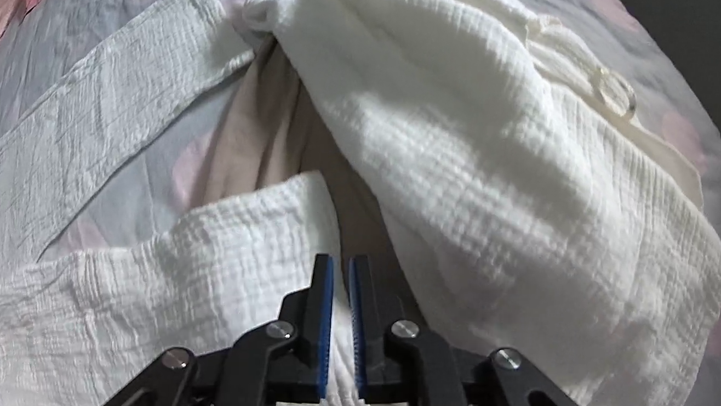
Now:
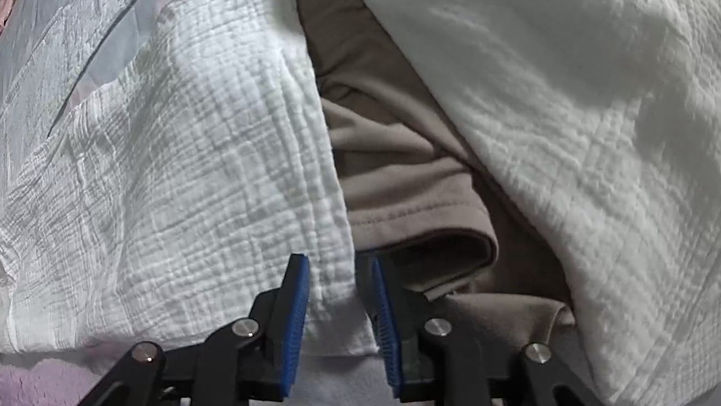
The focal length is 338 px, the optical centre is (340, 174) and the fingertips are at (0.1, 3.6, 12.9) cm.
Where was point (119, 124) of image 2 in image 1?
[141, 316]
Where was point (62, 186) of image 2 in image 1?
[65, 327]
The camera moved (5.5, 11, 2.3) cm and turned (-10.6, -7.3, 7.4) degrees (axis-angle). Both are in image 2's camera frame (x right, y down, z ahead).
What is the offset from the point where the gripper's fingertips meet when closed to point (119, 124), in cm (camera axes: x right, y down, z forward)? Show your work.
Same point in image 1: (141, 316)
Lens distortion: too large to triangulate
Depth by eye ≈ 20.1 cm
Right of the camera ≈ -15.8 cm
Down from the camera ≈ -3.5 cm
From the fingertips = (right, down, depth) − fingertips = (-15.8, -3.5, 20.1) − (0.1, 3.6, 12.9) = (-15.9, -7.1, 7.2) cm
Between the fingers? no
